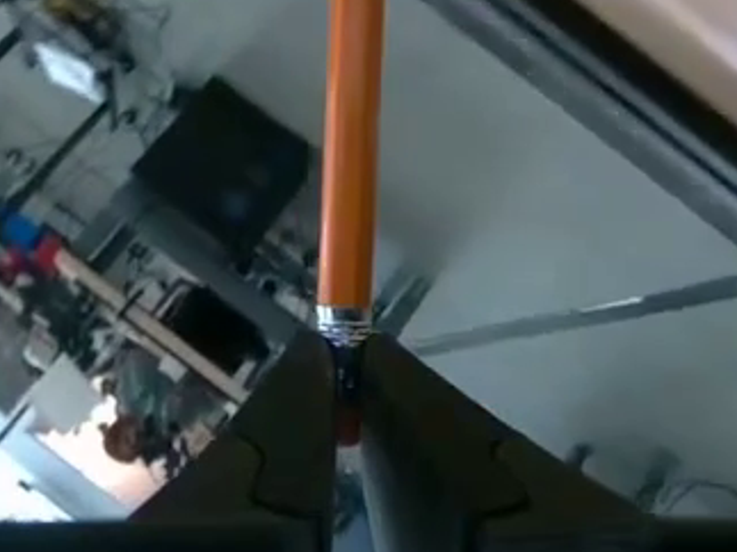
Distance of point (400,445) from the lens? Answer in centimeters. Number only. 7.8
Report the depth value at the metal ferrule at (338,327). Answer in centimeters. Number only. 10.0
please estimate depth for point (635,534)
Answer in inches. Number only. 1.5
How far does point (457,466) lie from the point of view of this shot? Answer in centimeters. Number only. 6.9
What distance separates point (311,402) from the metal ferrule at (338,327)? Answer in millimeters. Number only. 21
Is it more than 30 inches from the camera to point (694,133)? no
